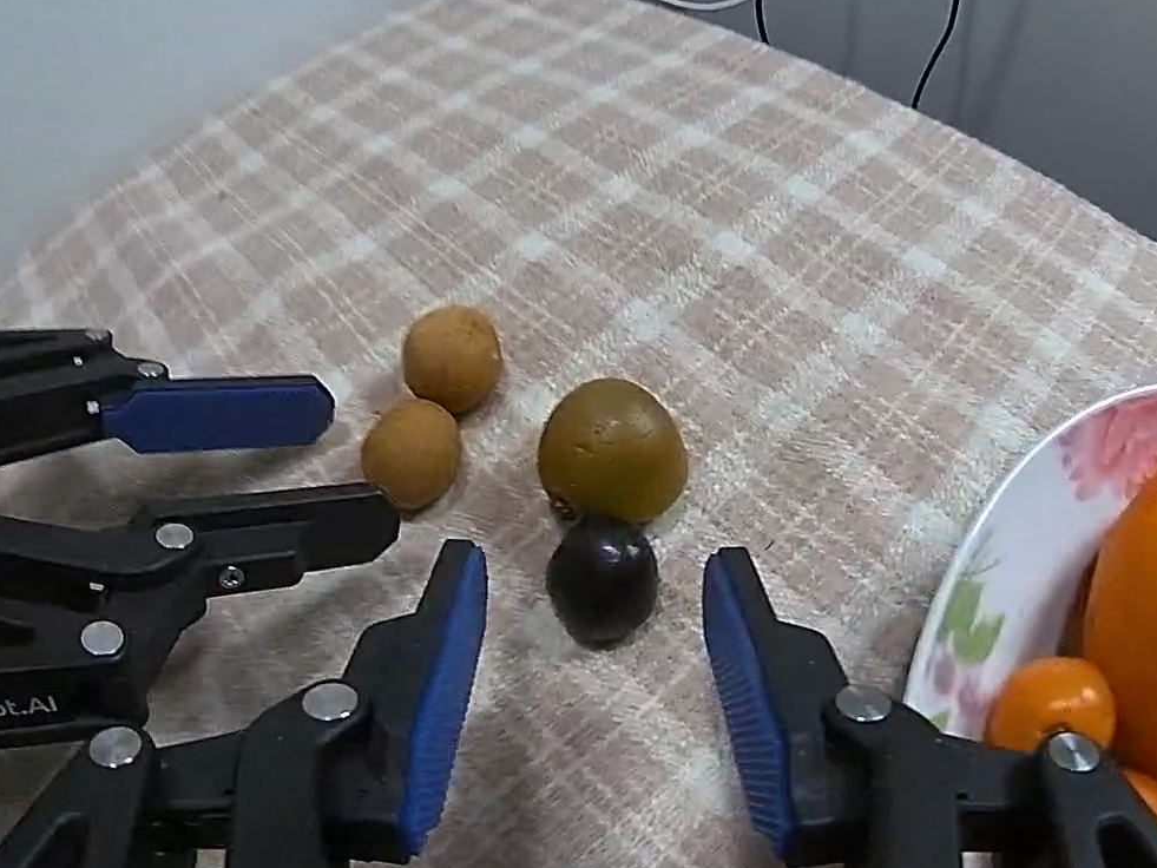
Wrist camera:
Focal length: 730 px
Comparing the green-brown round fruit near column 610, row 438 with the plate, the nearer to the camera is the plate.
Side to side, the width of the green-brown round fruit near column 610, row 438 is about 0.032m.
For the small dark round fruit near column 603, row 571, the width is 0.023m.
Between the plate near column 1008, row 586 and the green-brown round fruit near column 610, row 438, the distance is 0.088m.
